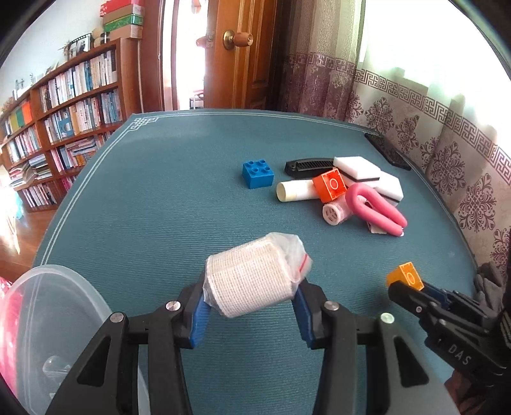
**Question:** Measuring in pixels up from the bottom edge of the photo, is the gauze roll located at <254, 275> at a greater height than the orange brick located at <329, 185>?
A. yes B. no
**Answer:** B. no

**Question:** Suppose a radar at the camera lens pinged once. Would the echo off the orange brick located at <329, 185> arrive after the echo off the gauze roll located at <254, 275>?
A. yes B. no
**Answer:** A. yes

